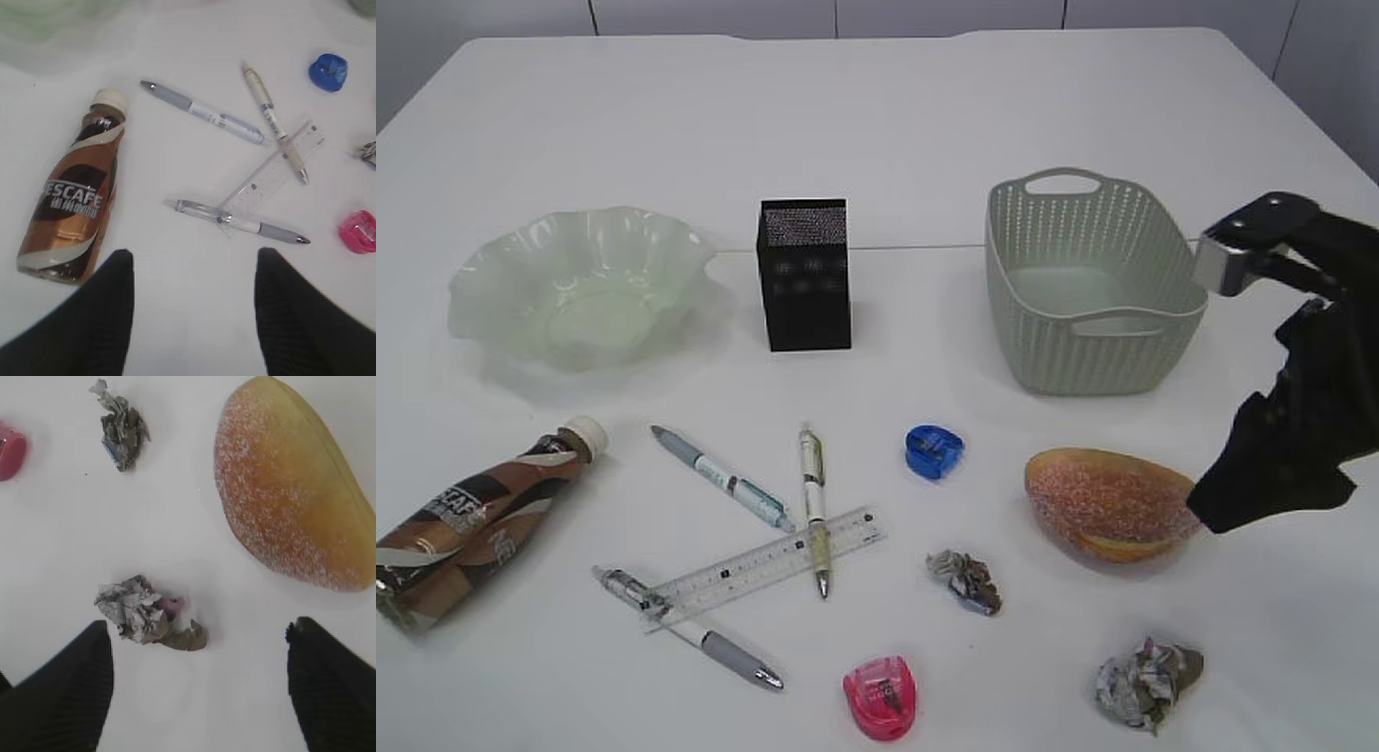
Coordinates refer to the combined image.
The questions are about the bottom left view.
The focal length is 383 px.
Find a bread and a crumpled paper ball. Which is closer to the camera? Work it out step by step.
Bread: at (299, 486), depth ≈ 16.9 cm
Crumpled paper ball: at (138, 608), depth ≈ 22.9 cm
Depths: 16.9 < 22.9
Answer: bread
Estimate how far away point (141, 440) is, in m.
0.245
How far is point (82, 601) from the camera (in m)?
0.257
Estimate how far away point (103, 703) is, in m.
0.109
